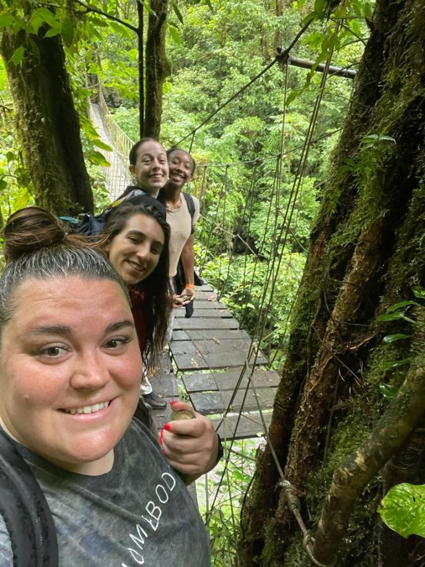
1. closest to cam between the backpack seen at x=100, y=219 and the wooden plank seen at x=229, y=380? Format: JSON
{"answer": "backpack"}
